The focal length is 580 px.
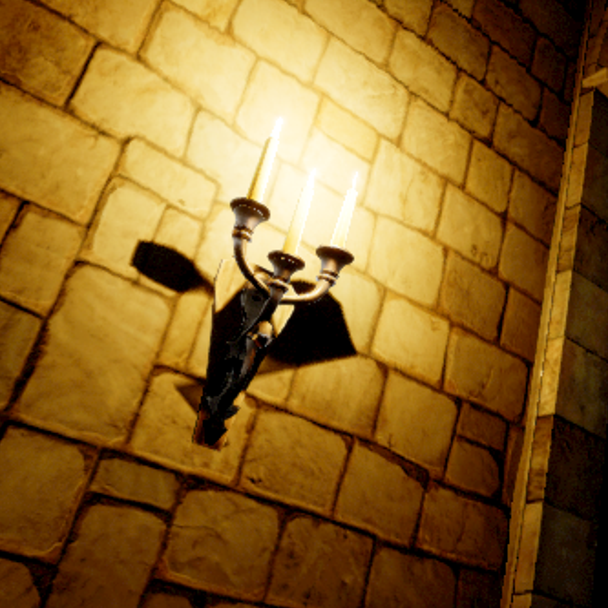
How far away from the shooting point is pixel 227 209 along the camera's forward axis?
79.0 inches

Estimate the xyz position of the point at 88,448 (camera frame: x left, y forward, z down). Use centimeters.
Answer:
(62, 164, 41)

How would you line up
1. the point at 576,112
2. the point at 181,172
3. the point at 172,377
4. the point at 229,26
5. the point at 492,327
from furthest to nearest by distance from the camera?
the point at 576,112 > the point at 492,327 > the point at 229,26 > the point at 181,172 > the point at 172,377

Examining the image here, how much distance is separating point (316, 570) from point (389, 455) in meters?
0.49

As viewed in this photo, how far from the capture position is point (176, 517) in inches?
68.6

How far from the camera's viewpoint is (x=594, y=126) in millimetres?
3102

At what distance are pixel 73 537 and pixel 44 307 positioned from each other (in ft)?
2.12

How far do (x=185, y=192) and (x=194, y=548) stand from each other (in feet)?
3.70

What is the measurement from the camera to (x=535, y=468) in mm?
2490

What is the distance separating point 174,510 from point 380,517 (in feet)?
2.55

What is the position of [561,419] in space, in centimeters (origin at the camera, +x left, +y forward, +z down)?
(-110, 256, 50)

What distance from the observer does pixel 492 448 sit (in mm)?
2465

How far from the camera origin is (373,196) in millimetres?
2362

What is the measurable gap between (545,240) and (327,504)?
1.72 metres

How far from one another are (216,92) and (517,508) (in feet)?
6.67

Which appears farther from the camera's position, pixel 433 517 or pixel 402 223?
pixel 402 223

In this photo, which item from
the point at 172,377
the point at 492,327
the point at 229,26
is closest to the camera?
the point at 172,377

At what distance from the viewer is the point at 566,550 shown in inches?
96.0

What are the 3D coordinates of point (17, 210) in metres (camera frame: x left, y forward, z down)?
(0.83, 1.65, -0.27)

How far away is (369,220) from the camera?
7.64ft

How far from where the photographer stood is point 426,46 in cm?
271

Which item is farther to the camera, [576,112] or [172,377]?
[576,112]

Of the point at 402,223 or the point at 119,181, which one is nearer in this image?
the point at 119,181
